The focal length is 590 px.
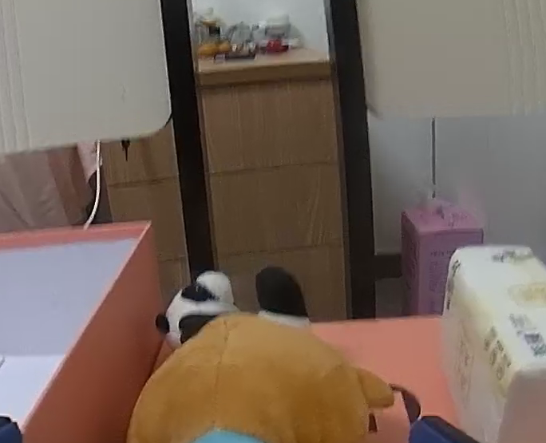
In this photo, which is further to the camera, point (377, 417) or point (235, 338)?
point (377, 417)

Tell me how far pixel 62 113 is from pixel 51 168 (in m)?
0.54

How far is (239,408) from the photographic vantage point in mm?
227

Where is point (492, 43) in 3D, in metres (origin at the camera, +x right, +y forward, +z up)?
(0.179, 0.445, 0.146)

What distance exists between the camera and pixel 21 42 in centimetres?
45.0

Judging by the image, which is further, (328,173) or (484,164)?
(484,164)

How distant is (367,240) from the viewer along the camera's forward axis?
1.539ft

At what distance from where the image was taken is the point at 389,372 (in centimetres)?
37.0

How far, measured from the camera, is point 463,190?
3.977 ft

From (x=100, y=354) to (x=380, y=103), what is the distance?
283mm

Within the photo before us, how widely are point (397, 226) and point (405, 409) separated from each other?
110.8 centimetres

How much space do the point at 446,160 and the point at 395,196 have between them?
160mm

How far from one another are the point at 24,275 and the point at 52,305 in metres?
0.03

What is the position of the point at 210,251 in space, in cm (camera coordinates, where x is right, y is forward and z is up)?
(-5.1, 48.4, -2.4)

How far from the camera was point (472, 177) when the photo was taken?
115.3 centimetres

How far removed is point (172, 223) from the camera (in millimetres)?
941

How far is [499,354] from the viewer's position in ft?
0.78

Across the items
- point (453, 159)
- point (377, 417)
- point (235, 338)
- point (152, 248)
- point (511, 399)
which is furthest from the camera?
point (453, 159)

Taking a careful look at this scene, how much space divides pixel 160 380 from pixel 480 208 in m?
0.98

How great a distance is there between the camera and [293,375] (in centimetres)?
24.5

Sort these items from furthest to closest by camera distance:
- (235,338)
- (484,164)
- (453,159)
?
(453,159)
(484,164)
(235,338)

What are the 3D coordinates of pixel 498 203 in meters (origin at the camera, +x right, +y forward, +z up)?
(0.407, 1.024, 0.038)

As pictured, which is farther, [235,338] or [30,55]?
[30,55]
